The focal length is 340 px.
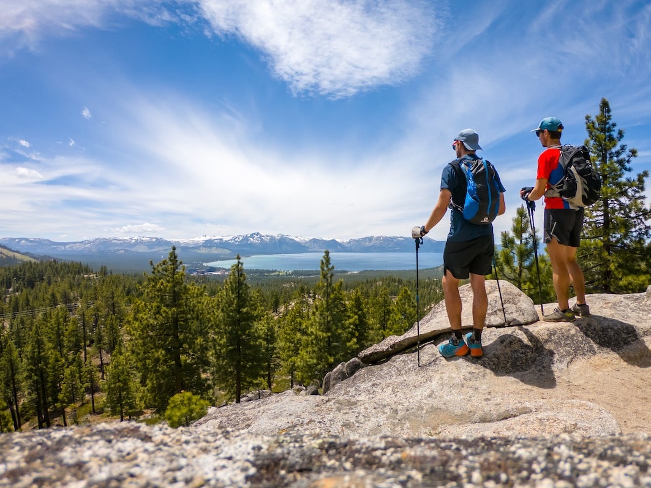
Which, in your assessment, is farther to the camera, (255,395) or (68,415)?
(68,415)

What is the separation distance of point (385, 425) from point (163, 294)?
730 inches

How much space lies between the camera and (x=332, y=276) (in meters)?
23.1

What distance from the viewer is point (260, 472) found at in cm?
193

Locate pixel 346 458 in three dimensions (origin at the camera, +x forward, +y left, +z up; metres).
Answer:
(2.10, -0.14, -1.33)

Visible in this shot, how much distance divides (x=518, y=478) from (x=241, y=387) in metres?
24.9

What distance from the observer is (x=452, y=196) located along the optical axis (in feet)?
19.1

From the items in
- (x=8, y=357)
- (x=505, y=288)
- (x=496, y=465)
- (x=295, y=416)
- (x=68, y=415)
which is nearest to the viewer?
(x=496, y=465)

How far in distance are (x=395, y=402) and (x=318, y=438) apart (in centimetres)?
333

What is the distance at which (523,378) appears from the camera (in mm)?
5695

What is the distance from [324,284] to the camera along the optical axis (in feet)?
76.7

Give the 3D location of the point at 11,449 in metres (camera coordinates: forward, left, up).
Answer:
(2.15, 1.92, -1.26)

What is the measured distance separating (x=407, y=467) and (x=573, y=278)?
20.7 ft

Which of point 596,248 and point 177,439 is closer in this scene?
point 177,439

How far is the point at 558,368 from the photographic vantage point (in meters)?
5.87

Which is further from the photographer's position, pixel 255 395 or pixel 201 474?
pixel 255 395

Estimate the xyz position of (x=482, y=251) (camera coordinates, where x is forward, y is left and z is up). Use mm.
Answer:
(5857, -2769, -146)

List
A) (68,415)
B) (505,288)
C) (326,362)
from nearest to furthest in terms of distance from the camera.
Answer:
(505,288) → (326,362) → (68,415)

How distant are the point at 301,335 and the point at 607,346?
30225mm

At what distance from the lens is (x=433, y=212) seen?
18.5 ft

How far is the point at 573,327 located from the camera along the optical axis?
657cm

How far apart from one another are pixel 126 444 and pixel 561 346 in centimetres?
704

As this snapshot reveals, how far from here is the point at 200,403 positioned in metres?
15.0
